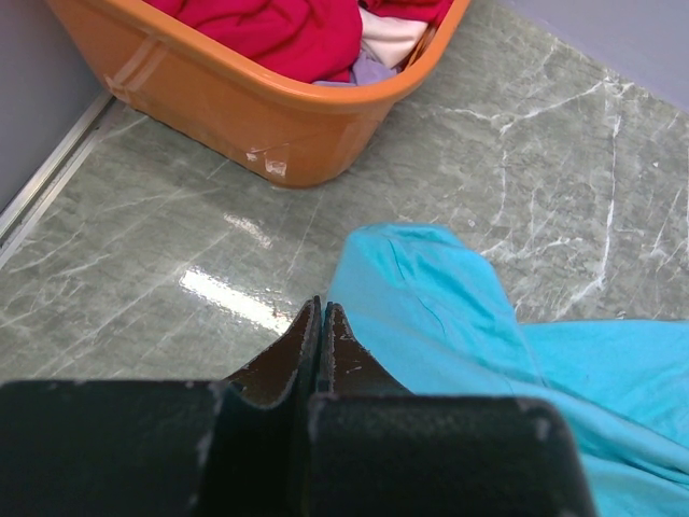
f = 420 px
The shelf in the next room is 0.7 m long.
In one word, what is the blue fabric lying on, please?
Floor
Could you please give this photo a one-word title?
Laundry
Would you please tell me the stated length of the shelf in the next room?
0.7 m
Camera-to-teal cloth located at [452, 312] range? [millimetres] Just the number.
322
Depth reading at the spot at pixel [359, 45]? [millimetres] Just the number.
319
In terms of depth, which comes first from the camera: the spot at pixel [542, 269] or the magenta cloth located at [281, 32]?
magenta cloth located at [281, 32]
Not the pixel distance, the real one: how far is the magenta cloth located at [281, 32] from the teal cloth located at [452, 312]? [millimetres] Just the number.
238
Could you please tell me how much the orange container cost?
I can't tell what the orange container cost from a photo.
